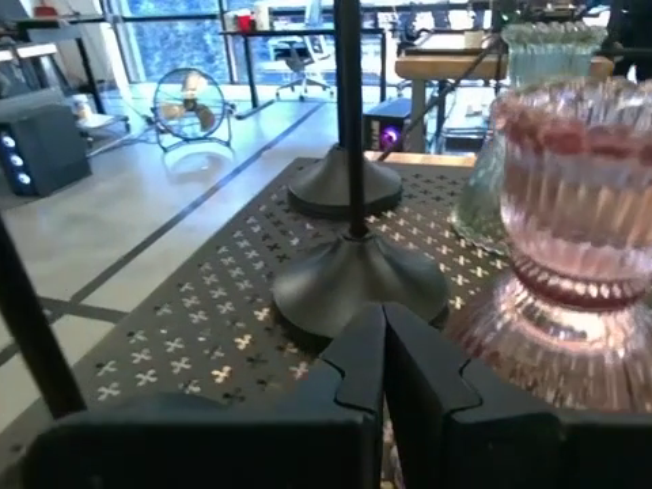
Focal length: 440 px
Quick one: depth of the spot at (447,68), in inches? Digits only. 65.2
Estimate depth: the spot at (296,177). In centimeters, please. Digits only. 27.0
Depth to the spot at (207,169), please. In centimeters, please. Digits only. 324.2
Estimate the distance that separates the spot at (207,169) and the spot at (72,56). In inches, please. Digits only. 78.1
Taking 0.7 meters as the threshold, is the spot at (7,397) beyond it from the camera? yes
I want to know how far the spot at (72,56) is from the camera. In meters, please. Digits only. 4.032
